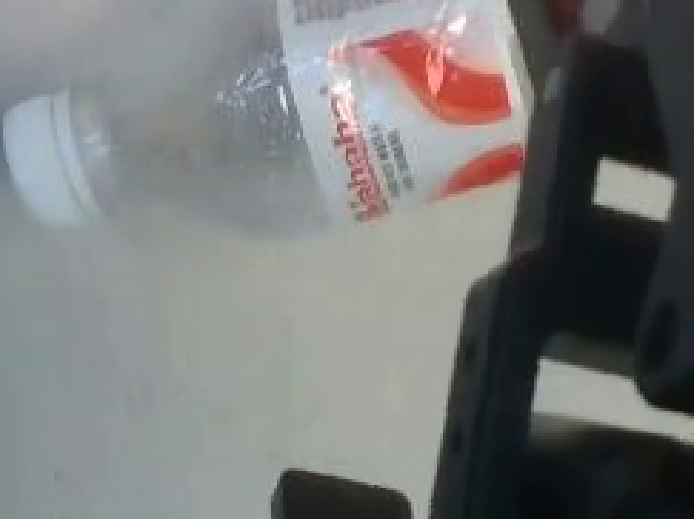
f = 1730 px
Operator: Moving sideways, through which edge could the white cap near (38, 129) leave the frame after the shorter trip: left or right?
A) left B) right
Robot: A)
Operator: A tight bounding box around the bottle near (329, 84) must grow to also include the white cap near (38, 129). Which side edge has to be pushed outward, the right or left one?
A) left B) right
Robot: A)
